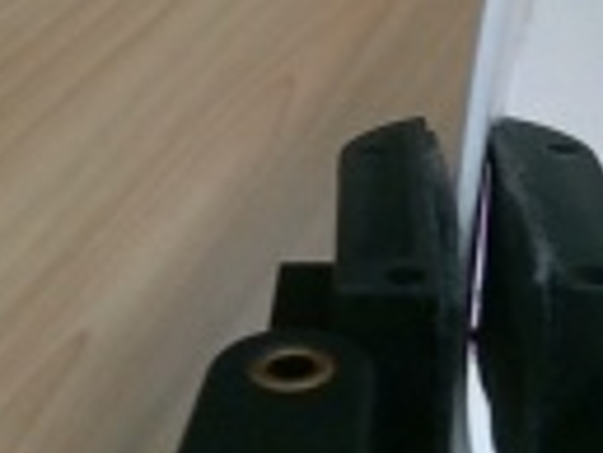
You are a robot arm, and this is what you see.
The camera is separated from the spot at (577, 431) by 3.1 inches.
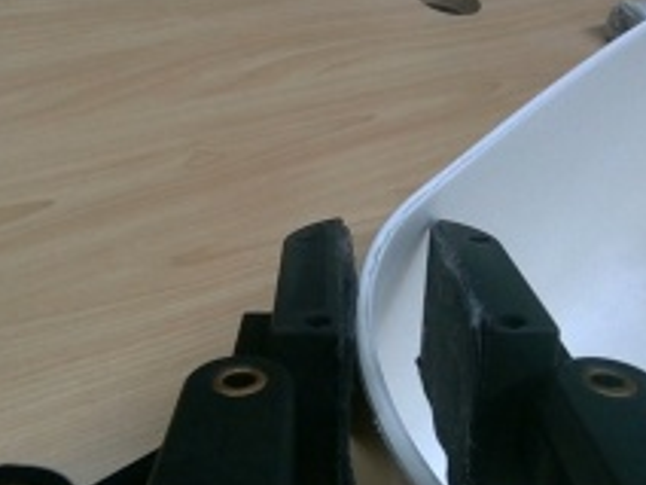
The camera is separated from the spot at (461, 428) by 3.2 inches.
